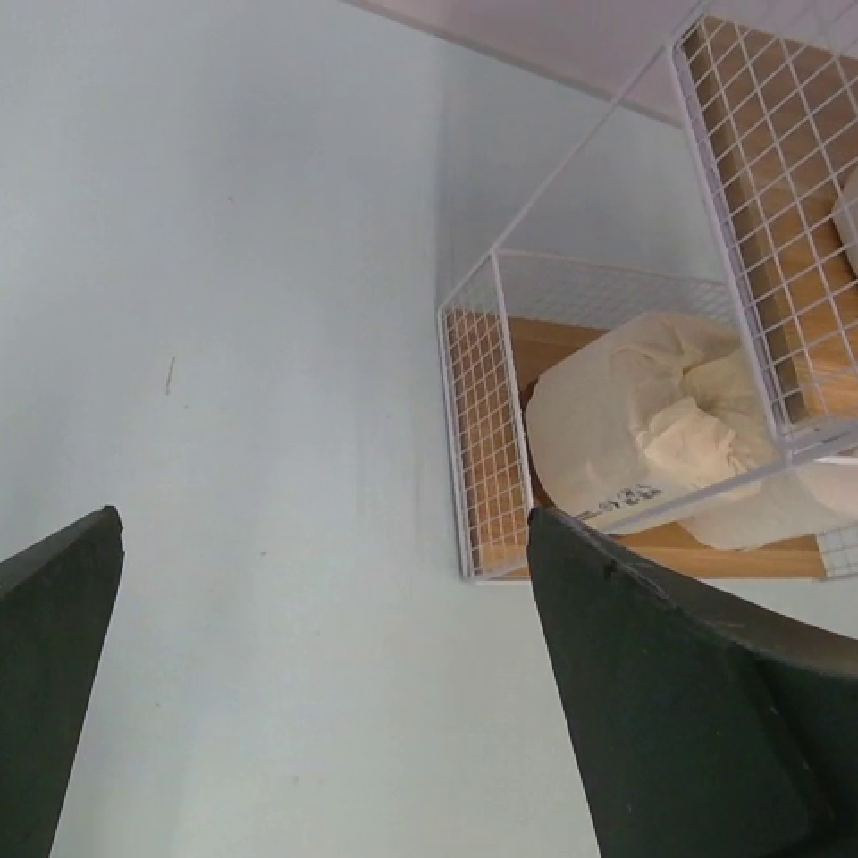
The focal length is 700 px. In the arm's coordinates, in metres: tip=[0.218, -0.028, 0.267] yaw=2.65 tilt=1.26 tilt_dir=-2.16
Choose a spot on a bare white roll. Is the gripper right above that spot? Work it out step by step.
Bare white roll: at (644, 419)
Going straight down, the gripper lands at: (200, 629)
Offset right in the image: about 0.207 m
Offset up in the image: about 0.095 m
Image right, in the arm's axes = (cos(yaw), sin(yaw)) = (cos(2.65), sin(2.65)) = (-0.882, 0.472)
Image up, in the arm's axes = (-sin(yaw), cos(yaw)) = (-0.472, -0.882)
Move = offset right * image right + offset up * image up = 0.207 * (-0.882, 0.472) + 0.095 * (-0.472, -0.882) = (-0.227, 0.014) m
Goal = tip + move = (0.218, -0.028) + (-0.227, 0.014) = (-0.009, -0.014) m
Distance to move = sqrt((-0.227)^2 + 0.014^2) = 0.227 m
Lined up (within 0.02 m)? 0.227 >= 0.02, so no
